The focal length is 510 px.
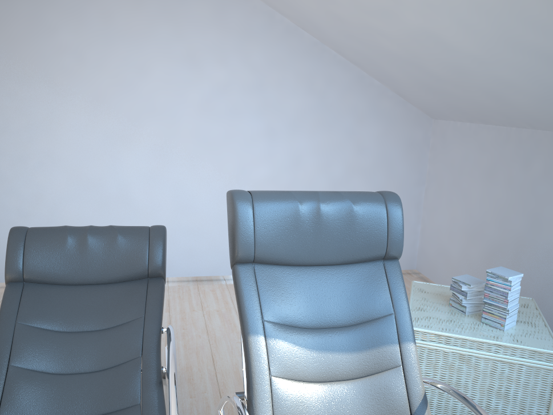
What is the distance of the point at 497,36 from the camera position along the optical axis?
2.43 metres

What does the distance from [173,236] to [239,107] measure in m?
1.24

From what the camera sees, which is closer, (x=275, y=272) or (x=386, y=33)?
(x=275, y=272)

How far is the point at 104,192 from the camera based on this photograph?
163 inches

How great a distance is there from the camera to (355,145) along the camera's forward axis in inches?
179

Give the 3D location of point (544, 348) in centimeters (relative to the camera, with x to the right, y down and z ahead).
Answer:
(129, 68, 244)

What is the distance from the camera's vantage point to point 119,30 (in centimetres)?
392

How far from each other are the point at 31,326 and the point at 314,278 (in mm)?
1241

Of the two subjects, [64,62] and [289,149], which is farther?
[289,149]

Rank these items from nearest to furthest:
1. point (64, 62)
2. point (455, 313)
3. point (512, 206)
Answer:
point (455, 313) → point (512, 206) → point (64, 62)

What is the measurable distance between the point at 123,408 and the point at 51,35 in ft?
9.72

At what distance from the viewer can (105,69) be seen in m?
3.95

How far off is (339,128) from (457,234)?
1361 millimetres

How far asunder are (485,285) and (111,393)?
6.23 ft

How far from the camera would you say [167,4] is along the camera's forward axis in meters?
3.95

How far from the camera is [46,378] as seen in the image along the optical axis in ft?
6.77

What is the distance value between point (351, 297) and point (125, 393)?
3.26ft

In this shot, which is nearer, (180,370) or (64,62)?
(180,370)

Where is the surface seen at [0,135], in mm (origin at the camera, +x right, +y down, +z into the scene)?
(-2111, -555, 3891)

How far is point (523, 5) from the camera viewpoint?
2.05m

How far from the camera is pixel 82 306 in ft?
7.64

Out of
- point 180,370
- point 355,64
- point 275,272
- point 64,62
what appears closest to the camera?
point 275,272

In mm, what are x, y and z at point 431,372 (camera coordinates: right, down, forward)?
(801, 854, 2615)
